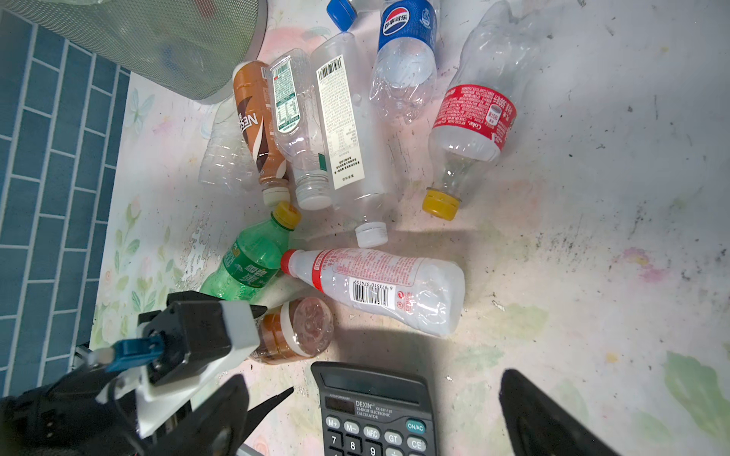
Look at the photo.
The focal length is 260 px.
How much do the fingers need to go left or right to get in line with the green bottle @ (244,268) (centimetres)?
left: 14.1 cm
distance from camera to the green bottle @ (244,268) (centimetres)?
29.0 cm
